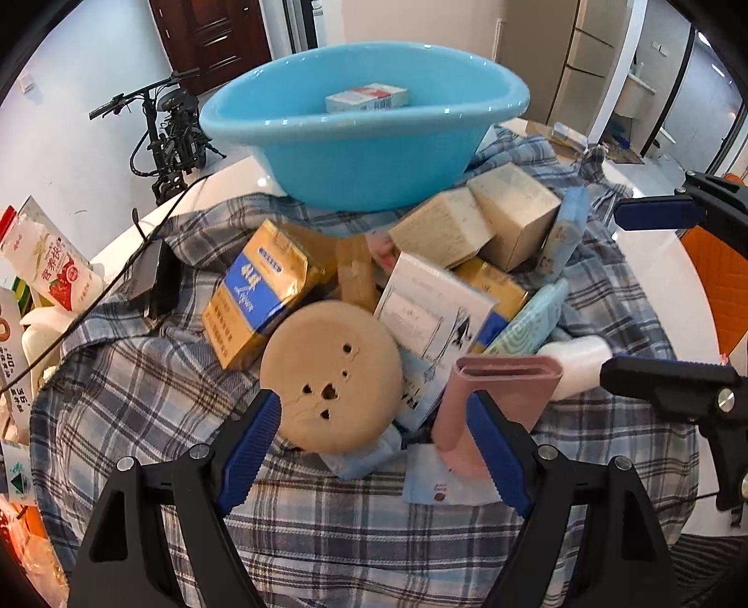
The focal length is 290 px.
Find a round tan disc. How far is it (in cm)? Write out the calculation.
Pixel: (332, 374)
Edges: (310, 304), (354, 449)
Apparent size = sqrt((354 - 310)^2 + (449 - 304)^2) = 152 px
Real size ≈ 7.9 cm
Distance = focal length * real size / apparent size = 290 * 7.9 / 152 = 15.1 cm
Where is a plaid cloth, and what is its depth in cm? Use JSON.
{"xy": [327, 529], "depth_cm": 15.0}
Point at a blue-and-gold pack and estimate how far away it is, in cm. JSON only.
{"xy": [257, 290], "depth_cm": 15.9}
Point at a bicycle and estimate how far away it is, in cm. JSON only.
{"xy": [173, 136], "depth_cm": 92.2}
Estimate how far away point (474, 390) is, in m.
0.11
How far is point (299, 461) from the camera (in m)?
0.16
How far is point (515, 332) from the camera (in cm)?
15.7
